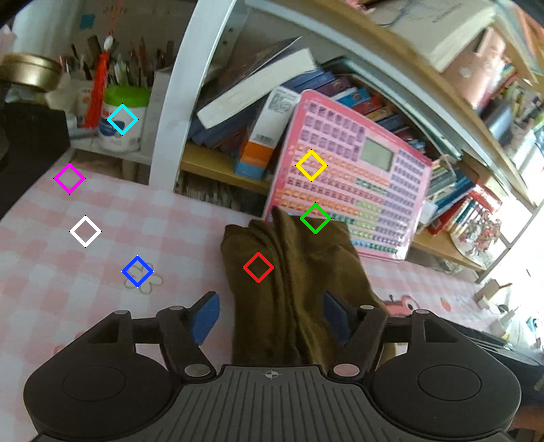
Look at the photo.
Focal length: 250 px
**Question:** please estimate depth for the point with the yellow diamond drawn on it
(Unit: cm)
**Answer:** 33.7 cm

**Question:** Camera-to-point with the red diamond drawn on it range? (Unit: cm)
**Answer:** 21.9 cm

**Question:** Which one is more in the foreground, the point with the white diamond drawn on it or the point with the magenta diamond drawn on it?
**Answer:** The point with the white diamond drawn on it

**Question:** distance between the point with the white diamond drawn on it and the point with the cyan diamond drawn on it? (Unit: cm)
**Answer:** 19.2 cm

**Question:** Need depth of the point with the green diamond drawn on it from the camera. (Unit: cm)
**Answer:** 31.1 cm

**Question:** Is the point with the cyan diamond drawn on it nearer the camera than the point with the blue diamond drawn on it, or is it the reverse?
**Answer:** The point with the blue diamond drawn on it

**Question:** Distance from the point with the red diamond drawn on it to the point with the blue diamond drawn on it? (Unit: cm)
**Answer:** 12.4 cm

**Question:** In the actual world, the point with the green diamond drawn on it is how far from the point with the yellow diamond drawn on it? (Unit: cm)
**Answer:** 8.0 cm

